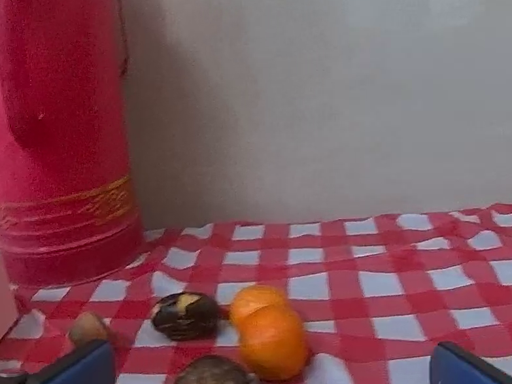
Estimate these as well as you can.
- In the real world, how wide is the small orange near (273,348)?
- 3.5 centimeters.
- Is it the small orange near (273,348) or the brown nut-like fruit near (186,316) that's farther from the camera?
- The brown nut-like fruit.
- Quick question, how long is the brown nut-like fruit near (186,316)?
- 4.5 centimeters.
